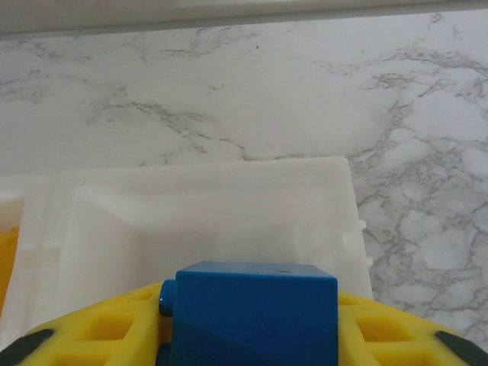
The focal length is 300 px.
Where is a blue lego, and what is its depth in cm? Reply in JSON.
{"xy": [242, 314], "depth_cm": 7.0}
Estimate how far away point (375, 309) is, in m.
0.074
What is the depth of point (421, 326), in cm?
6.5
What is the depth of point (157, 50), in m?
0.245
